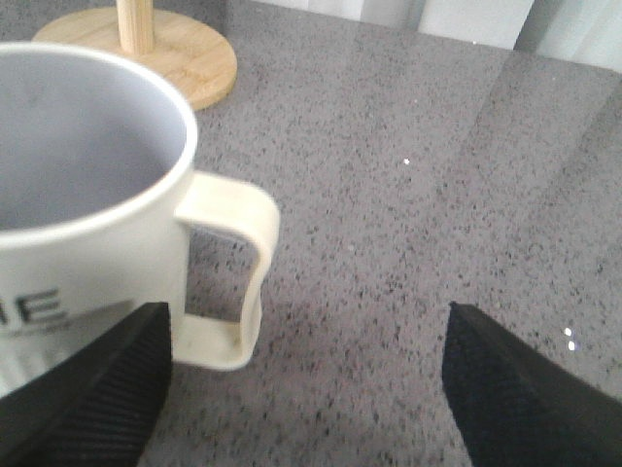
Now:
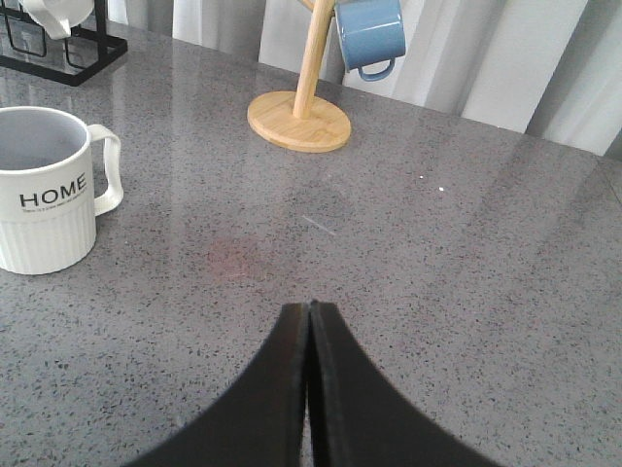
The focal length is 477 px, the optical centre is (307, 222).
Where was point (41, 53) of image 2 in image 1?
out of view
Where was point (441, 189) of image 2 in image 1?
[407, 162]
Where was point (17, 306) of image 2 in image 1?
out of view
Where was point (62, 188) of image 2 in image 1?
out of view
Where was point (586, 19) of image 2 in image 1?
out of view
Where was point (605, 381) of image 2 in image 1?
out of view
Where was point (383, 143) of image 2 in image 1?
[297, 86]
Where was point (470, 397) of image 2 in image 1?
out of view
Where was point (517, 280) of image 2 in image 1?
[581, 344]
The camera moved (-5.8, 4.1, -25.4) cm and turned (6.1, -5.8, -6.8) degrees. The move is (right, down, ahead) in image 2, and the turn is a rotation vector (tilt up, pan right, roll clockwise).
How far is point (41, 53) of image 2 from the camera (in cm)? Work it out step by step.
Match in image 1: out of view, so can't triangulate
Estimated depth: about 59.3 cm
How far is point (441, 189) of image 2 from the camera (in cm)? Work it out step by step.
Match in image 1: (407, 162)
Lens distortion: small
Corrected for the turn = (407, 162) rotated by (-6.1, 5.8, 6.8) degrees = (461, 227)
Parallax in y = 227 - 189 = 38 px
Pixels from centre = 227 - 222 = 5 px
Depth = (focal length * move down - pixels from centre * move ahead) / parallax = (477 * 4.1 - 5 * (-25.4)) / 38 = (1955.7 - (-127)) / 38 = 2082.7 / 38 = 54.8 cm
